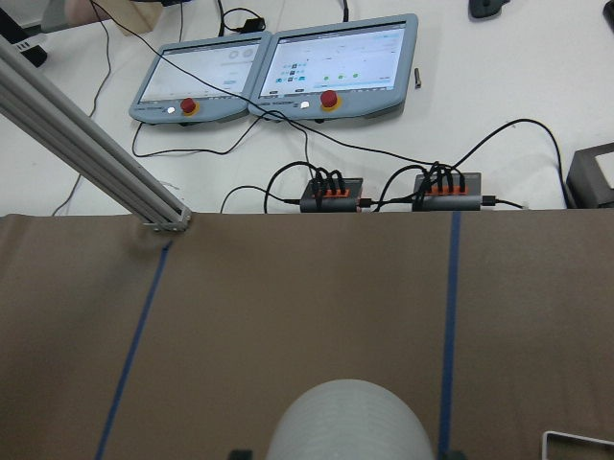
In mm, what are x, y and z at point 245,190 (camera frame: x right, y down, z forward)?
(-113, -69, 793)

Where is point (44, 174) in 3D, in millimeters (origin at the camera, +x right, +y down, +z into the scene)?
(-603, -123, 1014)

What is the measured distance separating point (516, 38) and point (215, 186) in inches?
23.15

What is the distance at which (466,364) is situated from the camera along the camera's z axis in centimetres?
45.1

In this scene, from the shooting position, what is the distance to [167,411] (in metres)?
0.532

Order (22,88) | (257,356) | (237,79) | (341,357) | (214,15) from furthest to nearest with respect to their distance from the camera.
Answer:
1. (214,15)
2. (237,79)
3. (257,356)
4. (341,357)
5. (22,88)

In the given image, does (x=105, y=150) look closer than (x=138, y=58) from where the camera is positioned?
Yes

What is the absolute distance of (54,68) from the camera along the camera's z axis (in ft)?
4.063

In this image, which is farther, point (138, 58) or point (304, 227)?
point (138, 58)

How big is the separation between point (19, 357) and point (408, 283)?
0.566 metres

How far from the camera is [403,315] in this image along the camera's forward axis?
1.623ft

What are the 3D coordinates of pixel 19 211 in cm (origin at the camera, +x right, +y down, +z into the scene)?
(-63.9, -3.8, 98.1)

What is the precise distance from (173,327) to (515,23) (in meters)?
0.753

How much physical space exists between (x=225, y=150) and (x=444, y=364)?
582mm

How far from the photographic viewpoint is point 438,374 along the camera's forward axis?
45.5cm

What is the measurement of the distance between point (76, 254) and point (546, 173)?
0.720 metres

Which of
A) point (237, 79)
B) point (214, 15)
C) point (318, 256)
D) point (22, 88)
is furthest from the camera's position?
point (214, 15)

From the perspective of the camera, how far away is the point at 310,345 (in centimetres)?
51.3

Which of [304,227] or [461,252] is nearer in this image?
[461,252]

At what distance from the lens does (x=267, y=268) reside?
0.580 metres

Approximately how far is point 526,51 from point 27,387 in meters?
0.923

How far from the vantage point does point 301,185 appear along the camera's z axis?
75.9 centimetres

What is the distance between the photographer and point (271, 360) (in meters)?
0.519
